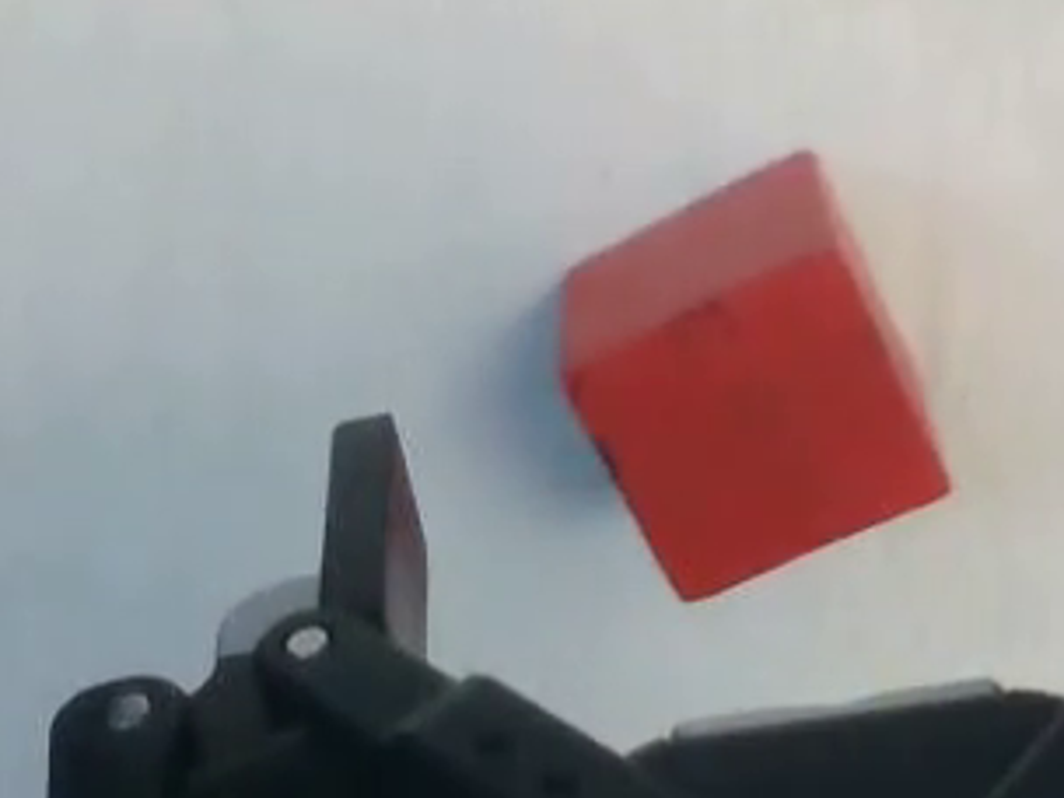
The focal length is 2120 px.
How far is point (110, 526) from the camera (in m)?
0.42
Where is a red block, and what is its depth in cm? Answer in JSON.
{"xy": [733, 369], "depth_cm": 33.5}
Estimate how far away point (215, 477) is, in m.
0.41
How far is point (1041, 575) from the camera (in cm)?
40.6
